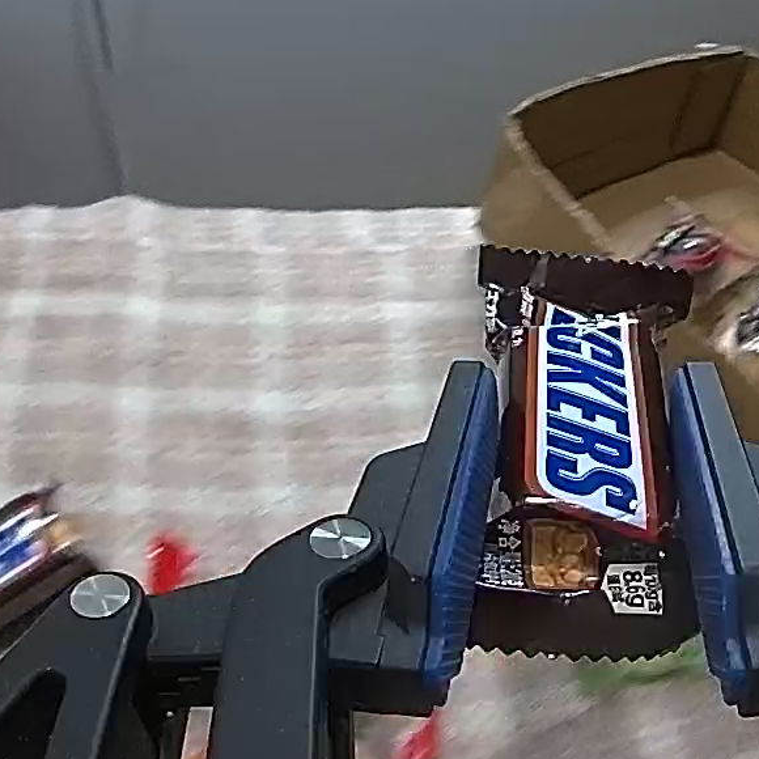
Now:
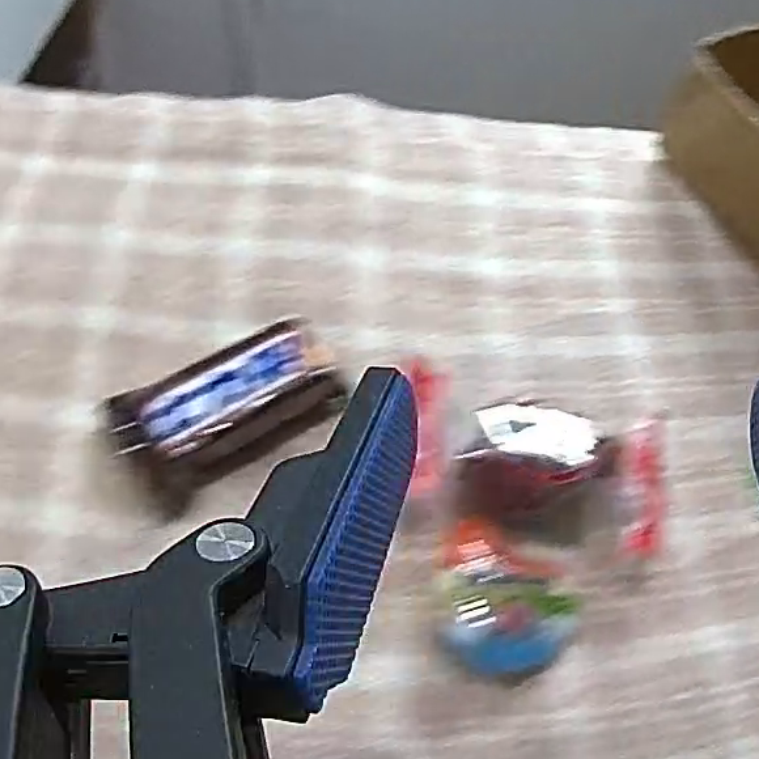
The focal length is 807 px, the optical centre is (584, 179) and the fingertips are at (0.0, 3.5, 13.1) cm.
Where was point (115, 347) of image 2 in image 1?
out of view
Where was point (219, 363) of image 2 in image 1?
out of view
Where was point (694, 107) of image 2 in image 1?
[507, 188]
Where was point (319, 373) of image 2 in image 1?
[63, 555]
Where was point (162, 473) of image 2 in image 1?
out of view
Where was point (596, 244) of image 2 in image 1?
[397, 361]
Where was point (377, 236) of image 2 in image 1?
[147, 371]
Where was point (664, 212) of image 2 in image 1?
[482, 314]
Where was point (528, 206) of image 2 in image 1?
[320, 319]
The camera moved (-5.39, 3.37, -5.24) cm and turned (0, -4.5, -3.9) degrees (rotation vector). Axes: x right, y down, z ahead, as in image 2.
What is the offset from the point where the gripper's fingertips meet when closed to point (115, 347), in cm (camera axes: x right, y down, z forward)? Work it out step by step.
In image 1: out of view, so can't triangulate
Depth ≈ 23.0 cm
Right of the camera ≈ -15.5 cm
Down from the camera ≈ 5.5 cm
From the fingertips = (right, down, depth) - fingertips = (-15.5, 5.5, 23.0) - (0.0, 3.5, 13.1) = (-15.5, 2.0, 9.9) cm
Would the fingertips close on that exact spot? no
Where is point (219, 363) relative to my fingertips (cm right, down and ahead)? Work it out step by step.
In image 1: out of view, so can't triangulate
Depth ≈ 22.1 cm
Right of the camera ≈ -11.0 cm
Down from the camera ≈ 5.5 cm
From the fingertips = (right, down, depth) - fingertips = (-11.0, 5.5, 22.1) - (0.0, 3.5, 13.1) = (-11.0, 2.0, 9.0) cm
Would the fingertips close on that exact spot? no
